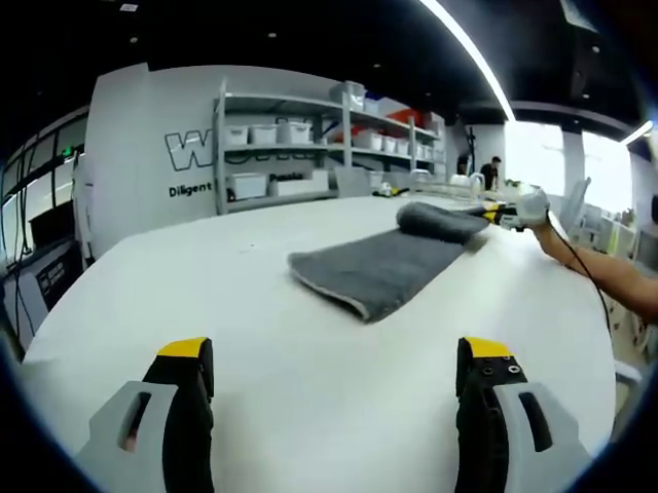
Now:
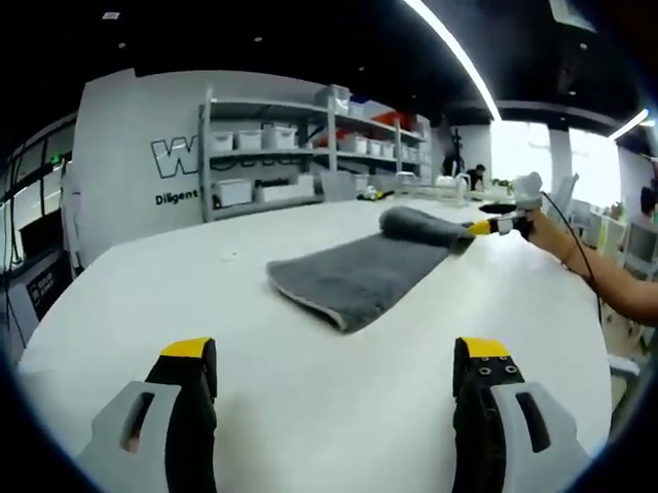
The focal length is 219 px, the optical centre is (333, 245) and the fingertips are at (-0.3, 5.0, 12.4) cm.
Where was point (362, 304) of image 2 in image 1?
[384, 296]
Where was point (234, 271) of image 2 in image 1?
[253, 263]
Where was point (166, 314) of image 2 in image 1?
[181, 305]
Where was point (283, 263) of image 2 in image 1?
[304, 255]
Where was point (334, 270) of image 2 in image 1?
[354, 263]
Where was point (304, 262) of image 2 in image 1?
[325, 254]
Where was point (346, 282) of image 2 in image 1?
[367, 275]
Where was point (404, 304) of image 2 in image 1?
[422, 297]
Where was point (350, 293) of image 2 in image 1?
[371, 285]
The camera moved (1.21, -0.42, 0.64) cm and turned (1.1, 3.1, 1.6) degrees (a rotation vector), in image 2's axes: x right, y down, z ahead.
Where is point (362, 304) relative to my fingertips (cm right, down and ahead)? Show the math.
In image 1: (384, 296)
Lens distortion: too large to triangulate
Depth ≈ 21.0 cm
Right of the camera ≈ 2.9 cm
Down from the camera ≈ 5.9 cm
From the fingertips = (right, down, depth) - fingertips = (2.9, 5.9, 21.0) - (-0.3, 5.0, 12.4) = (3.2, 0.9, 8.6) cm
If I closed now, would that point be between the fingertips? no
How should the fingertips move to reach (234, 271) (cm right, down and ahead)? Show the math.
In image 1: (253, 263)
Lens distortion: small
Corrected for the turn = (253, 263) rotated by (-1.1, -3.1, -1.6) degrees = (240, 270)
Parallax in x = 240 - 234 = 6 px, too small to triangulate
Depth ≈ 33.2 cm
Right of the camera ≈ -16.2 cm
Down from the camera ≈ 4.2 cm
From the fingertips = (right, down, depth) - fingertips = (-16.2, 4.2, 33.2) - (-0.3, 5.0, 12.4) = (-15.9, -0.8, 20.8) cm
If I closed now, would that point be between the fingertips? no
